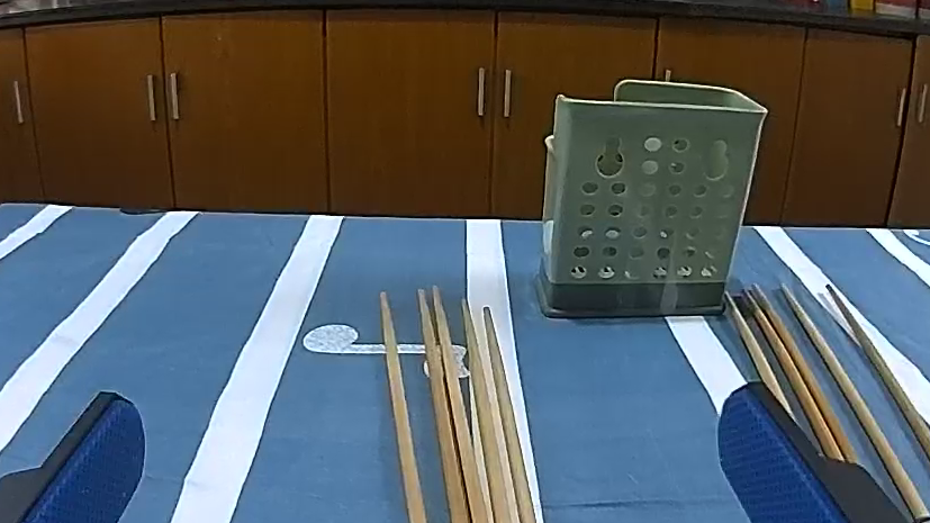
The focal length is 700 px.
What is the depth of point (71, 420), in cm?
31.5
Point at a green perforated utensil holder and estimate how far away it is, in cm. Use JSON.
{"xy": [649, 172], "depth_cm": 40.5}
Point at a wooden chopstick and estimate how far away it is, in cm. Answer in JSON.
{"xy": [918, 426], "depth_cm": 30.1}
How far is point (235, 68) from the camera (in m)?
1.507
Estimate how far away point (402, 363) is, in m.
0.386
